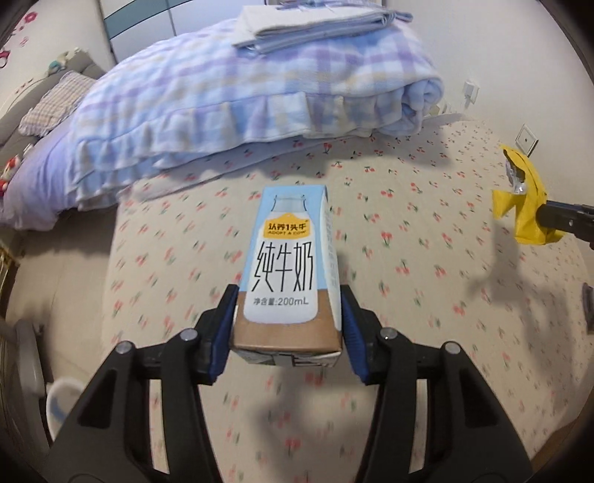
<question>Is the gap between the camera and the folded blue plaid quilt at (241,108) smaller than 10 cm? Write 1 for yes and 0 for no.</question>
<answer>0</answer>
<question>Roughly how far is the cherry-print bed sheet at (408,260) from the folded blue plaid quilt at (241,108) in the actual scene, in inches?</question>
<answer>9.7 in</answer>
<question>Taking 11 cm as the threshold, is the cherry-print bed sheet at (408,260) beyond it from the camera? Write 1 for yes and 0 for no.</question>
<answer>1</answer>
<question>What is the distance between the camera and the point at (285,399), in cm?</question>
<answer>14.5 cm</answer>
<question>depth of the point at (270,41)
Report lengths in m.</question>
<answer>0.203 m</answer>
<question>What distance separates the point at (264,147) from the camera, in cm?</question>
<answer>29.3 cm</answer>
